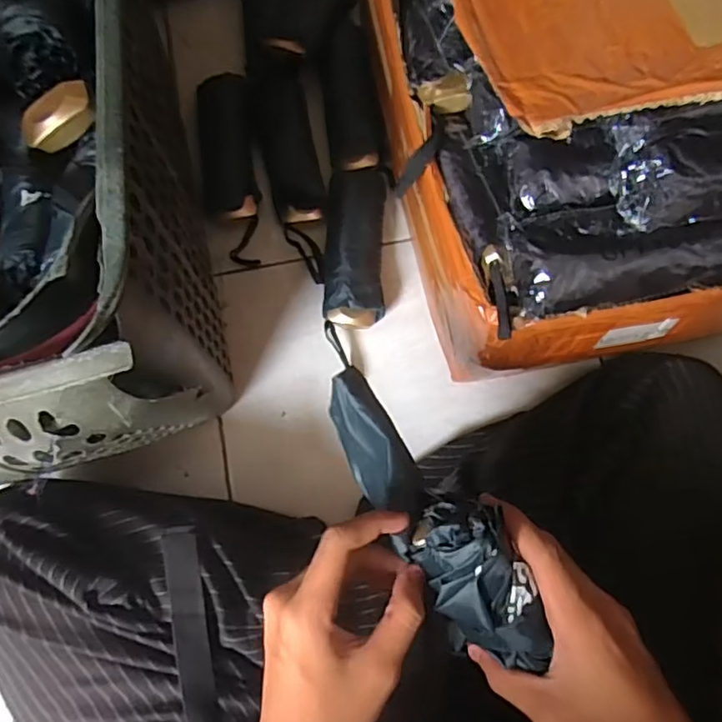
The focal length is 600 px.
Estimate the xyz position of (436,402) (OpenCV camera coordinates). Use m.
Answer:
(0.077, 0.042, 0.609)

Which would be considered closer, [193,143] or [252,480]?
[252,480]

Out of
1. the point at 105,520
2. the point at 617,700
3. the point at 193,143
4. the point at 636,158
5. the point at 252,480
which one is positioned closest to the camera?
the point at 617,700

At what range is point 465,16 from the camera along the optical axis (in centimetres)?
34.9

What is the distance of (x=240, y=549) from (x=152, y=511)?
79 mm

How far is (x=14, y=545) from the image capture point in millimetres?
449

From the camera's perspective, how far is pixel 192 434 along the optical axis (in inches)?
23.72

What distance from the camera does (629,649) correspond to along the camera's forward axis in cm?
30.2

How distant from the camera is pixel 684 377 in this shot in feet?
1.62

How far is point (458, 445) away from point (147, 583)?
0.29 metres

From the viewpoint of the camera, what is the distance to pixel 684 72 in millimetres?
303

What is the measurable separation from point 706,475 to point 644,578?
0.10 metres

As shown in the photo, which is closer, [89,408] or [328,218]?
[89,408]

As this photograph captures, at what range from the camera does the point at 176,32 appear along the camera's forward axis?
72.5 cm

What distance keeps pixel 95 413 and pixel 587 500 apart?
0.35m

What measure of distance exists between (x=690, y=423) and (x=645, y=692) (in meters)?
0.26

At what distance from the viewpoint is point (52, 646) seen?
441mm

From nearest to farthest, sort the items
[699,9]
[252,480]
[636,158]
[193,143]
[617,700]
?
[617,700], [699,9], [636,158], [252,480], [193,143]

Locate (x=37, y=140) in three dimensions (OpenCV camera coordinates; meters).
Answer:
(-0.202, -0.138, 0.375)

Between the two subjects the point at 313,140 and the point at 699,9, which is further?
the point at 313,140

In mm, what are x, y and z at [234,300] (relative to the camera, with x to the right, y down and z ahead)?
(-134, -64, 638)

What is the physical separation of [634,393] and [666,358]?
0.05 meters

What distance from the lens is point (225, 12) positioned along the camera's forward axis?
0.74 m
